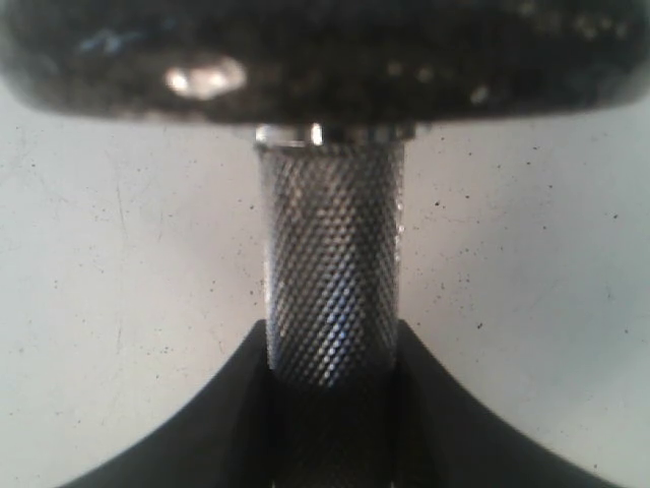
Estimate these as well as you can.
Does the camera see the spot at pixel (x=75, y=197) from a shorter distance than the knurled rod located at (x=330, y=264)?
No
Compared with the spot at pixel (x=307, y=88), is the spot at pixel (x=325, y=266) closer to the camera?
No
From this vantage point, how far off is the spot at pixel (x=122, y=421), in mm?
165 mm
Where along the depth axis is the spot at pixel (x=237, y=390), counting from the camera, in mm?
84 mm
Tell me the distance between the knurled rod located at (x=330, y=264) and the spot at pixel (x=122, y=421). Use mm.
122 mm
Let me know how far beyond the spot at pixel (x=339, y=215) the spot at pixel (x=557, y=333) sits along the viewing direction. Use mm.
89 mm
